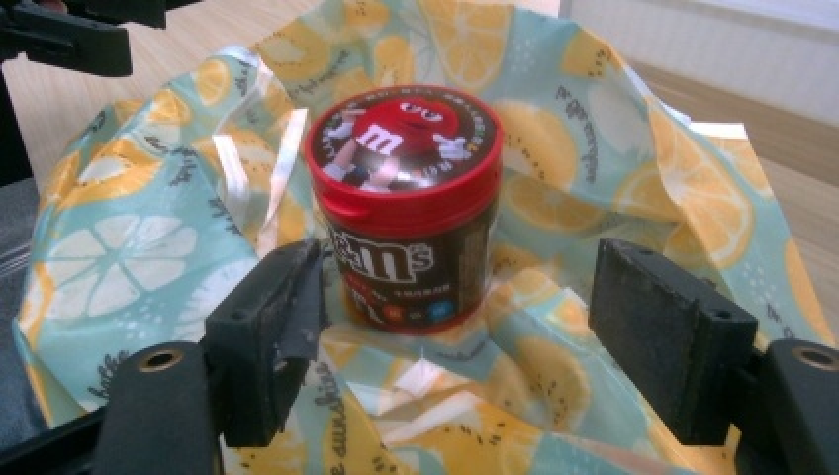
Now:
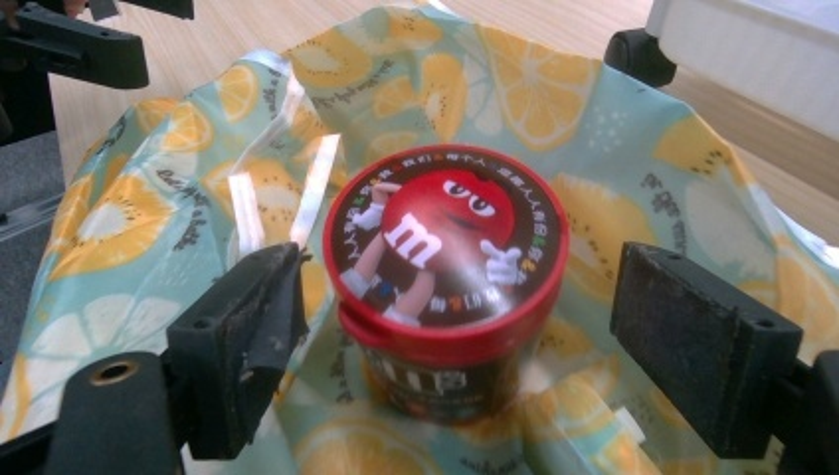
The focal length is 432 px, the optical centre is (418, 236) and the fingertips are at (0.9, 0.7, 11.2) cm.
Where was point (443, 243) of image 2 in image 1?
[404, 138]
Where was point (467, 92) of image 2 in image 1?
[415, 61]
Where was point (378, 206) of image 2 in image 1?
[349, 124]
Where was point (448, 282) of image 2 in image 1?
[410, 161]
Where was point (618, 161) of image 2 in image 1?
[535, 79]
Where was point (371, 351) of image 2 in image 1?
[350, 243]
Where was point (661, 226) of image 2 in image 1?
[575, 129]
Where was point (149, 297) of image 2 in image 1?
[152, 216]
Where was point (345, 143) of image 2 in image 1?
[311, 115]
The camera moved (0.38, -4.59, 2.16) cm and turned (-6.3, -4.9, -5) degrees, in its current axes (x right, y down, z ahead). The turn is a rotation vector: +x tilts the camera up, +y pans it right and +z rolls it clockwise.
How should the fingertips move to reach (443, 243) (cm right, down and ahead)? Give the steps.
In image 1: (404, 138)
Lens distortion: small
With the camera's turn undone = (404, 138) rotated by (6.3, 4.9, 5) degrees = (452, 87)
Disparity in y = 87 - 243 = -156 px
Pixels from centre = 87 - 236 = -149 px
Depth = (focal length × move down - pixels from centre × move ahead) / disparity = (432 × (-4.59) - (-149) × 2.16) / (-156) = (-1982.88 - (-321.84)) / (-156) = -1661.04 / (-156) = 10.6 cm
Right of the camera = (x - centre x) × depth / focal length = (443 - 418) × 10.6 / 432 = 0.6 cm
Down from the camera = (y - centre y) × depth / focal length = (243 - 236) × 10.6 / 432 = 0.2 cm
From the fingertips = (right, down, depth) - fingertips = (0.6, 0.2, 10.6) - (0.9, 0.7, 11.2) = (-0.3, -0.5, -0.6) cm
Between the fingers? yes
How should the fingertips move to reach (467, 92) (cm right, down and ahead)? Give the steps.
In image 1: (415, 61)
Lens distortion: small
With the camera's turn undone = (415, 61) rotated by (6.3, 4.9, 5) degrees = (471, 4)
Disparity in y = 4 - 92 = -88 px
Pixels from centre = 4 - 236 = -232 px
Depth = (focal length × move down - pixels from centre × move ahead) / disparity = (432 × (-4.59) - (-232) × 2.16) / (-88) = (-1982.88 - (-501.12)) / (-88) = -1481.76 / (-88) = 16.8 cm
Right of the camera = (x - centre x) × depth / focal length = (467 - 418) × 16.8 / 432 = 1.9 cm
Down from the camera = (y - centre y) × depth / focal length = (92 - 236) × 16.8 / 432 = -5.6 cm
From the fingertips = (right, down, depth) - fingertips = (1.9, -5.6, 16.8) - (0.9, 0.7, 11.2) = (1.0, -6.3, 5.6) cm
Between the fingers? no
